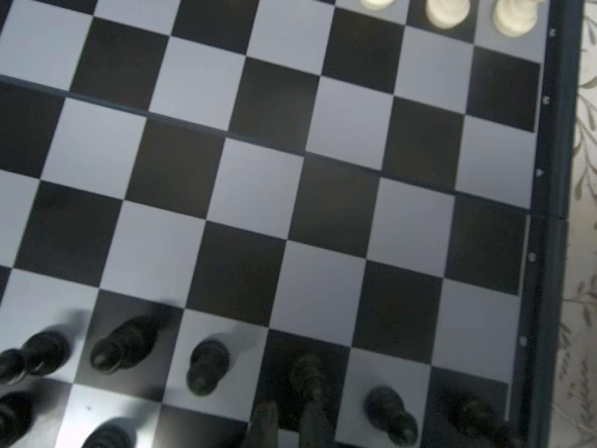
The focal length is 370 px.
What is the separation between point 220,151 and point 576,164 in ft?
0.496

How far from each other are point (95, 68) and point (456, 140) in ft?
0.423

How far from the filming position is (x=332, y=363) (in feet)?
0.392

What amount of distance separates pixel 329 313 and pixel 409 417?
0.117 feet

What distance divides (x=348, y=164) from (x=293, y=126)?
23 mm

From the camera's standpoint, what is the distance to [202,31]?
0.422ft

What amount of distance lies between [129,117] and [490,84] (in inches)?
5.15

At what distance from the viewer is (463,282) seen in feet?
0.417

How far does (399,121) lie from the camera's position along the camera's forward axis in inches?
5.20

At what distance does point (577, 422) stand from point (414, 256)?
3.73 inches

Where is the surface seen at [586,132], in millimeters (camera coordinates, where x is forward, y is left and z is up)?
(163, -126, 38)

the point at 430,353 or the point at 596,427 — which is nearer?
the point at 430,353

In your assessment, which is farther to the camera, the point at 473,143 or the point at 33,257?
the point at 473,143

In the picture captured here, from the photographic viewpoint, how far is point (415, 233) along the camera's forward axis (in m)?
0.127

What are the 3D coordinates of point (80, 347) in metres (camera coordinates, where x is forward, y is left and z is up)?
(0.112, 0.067, -0.035)

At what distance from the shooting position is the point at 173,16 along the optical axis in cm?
12.8

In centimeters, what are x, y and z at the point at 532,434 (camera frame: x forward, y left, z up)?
(12.1, -7.5, -6.3)

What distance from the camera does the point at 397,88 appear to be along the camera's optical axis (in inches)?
5.26

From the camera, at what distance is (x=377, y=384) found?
0.394ft

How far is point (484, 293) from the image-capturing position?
5.02 inches

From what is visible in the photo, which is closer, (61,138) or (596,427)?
(61,138)
